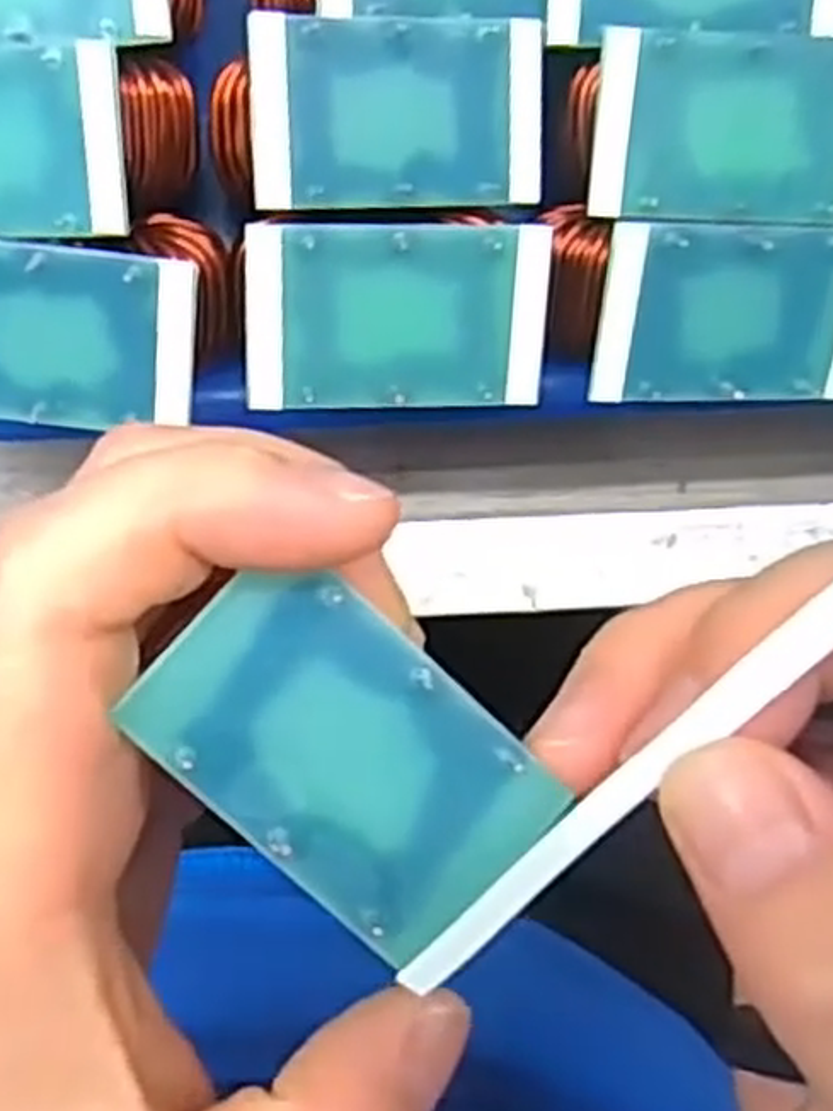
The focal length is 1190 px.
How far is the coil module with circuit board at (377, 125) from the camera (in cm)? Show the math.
Edges: (251, 112), (541, 112)
Actual span ≈ 4.8 cm
Span in pixels = 541 − 251 = 290 px
Distance from the camera = focal length × actual span ÷ span in pixels = 1190 × 4.8 ÷ 290 = 19.7 cm
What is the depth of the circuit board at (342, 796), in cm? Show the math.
Edges: (192, 620), (492, 885)
Actual span ≈ 4.7 cm
Span in pixels = √((492 − 192)² + (885 − 620)²) = 400 px
Distance from the camera = focal length × actual span ÷ span in pixels = 1190 × 4.7 ÷ 400 = 14.0 cm
